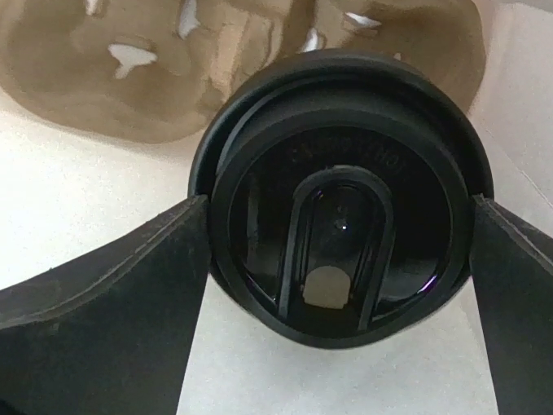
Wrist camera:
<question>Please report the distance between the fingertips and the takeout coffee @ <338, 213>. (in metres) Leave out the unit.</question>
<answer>0.004</answer>
